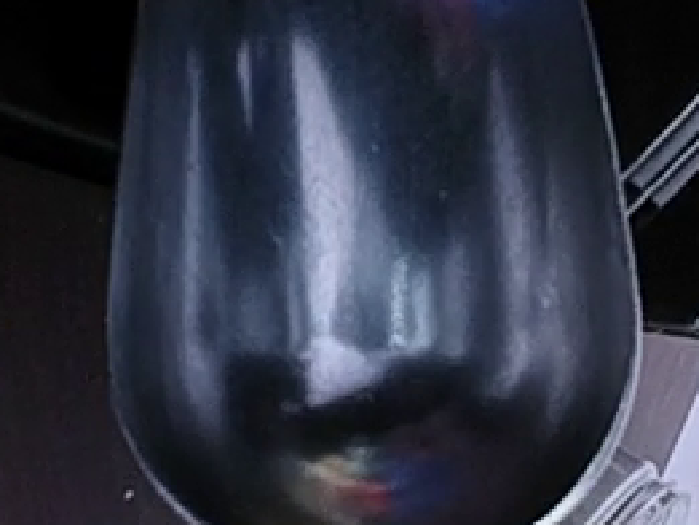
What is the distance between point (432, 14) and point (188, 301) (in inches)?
1.88

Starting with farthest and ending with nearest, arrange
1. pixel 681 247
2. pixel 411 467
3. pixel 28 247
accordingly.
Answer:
pixel 681 247
pixel 28 247
pixel 411 467

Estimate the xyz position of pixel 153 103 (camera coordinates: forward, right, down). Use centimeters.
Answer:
(10.5, -2.3, -1.9)

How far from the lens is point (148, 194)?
0.331 ft

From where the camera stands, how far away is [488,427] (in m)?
0.095

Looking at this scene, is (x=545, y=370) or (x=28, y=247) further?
(x=28, y=247)

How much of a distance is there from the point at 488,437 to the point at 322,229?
0.030m

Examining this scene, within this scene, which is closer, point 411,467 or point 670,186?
point 411,467

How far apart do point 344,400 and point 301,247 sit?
1.8cm

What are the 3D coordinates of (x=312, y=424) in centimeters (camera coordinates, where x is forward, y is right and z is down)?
(9.7, -0.4, 1.8)

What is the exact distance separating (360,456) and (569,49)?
55 millimetres

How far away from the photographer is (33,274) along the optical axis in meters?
0.169

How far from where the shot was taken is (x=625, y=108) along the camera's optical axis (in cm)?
12.5

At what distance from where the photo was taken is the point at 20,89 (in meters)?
0.109

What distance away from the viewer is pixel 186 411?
9.5 centimetres

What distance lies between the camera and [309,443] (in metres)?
0.096

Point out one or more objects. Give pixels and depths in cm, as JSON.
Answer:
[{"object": "metal scoop", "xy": [362, 218], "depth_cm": 10.4}]

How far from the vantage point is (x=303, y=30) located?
112 mm
